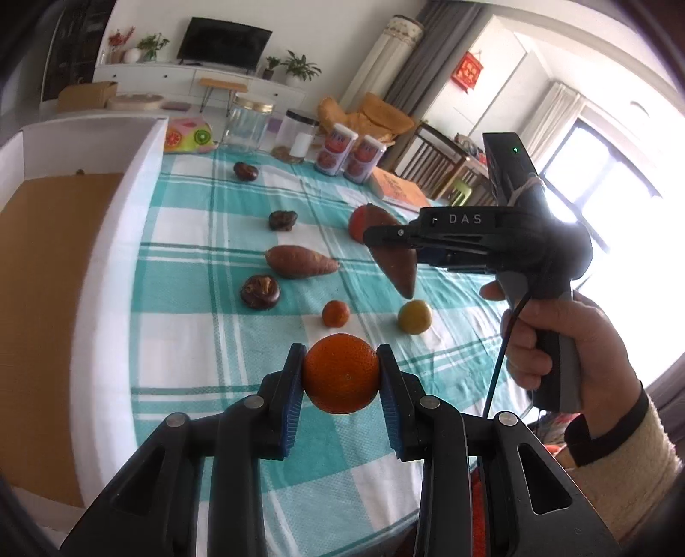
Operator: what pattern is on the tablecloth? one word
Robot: checked
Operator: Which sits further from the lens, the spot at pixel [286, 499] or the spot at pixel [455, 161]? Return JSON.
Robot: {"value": "spot at pixel [455, 161]"}
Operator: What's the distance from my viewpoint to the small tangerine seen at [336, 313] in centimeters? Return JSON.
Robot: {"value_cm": 29.5}
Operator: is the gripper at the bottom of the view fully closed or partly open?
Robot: partly open
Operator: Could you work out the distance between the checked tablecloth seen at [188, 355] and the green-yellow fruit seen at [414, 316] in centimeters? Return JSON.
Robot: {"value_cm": 27.1}
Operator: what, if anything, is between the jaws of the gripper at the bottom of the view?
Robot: it has a round orange fruit between its jaws.
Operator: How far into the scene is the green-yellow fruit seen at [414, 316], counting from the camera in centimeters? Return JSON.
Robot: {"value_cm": 33.8}
